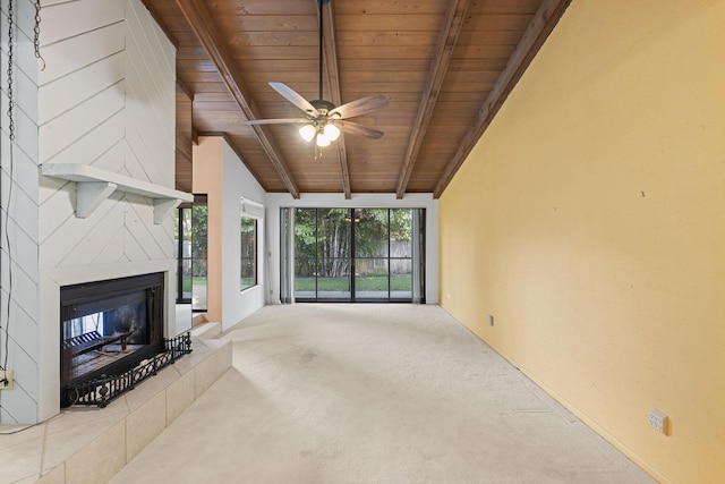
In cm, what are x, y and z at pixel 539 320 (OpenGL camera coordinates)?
(173, -76, -333)

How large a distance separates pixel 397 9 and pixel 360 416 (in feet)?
11.8

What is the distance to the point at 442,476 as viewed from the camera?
2.00 meters

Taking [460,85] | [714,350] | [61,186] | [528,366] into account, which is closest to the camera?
[714,350]

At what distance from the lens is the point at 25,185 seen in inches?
77.0

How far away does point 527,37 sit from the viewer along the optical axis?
3.40 metres

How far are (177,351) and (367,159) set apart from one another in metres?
4.29

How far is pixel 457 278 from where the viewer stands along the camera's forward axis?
620cm

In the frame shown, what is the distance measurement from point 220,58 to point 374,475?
3886 millimetres

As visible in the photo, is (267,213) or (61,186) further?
(267,213)

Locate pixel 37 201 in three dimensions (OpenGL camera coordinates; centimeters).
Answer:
(-188, 24, -197)

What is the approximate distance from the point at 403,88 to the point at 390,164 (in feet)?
6.94

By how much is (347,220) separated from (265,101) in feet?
13.1

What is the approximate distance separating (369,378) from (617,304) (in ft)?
7.33

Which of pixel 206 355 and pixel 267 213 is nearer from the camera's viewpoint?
pixel 206 355

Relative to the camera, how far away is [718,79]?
66.7 inches

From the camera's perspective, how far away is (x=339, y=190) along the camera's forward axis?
7.54m

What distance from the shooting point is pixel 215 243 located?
510 centimetres

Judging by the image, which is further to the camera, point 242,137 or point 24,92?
point 242,137

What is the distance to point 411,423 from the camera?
8.47 feet

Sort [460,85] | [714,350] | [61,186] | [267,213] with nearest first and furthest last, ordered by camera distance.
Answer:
[714,350]
[61,186]
[460,85]
[267,213]

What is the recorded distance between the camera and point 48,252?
202 centimetres

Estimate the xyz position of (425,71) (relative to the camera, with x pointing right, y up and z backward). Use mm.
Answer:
(732, 1978, -3963)
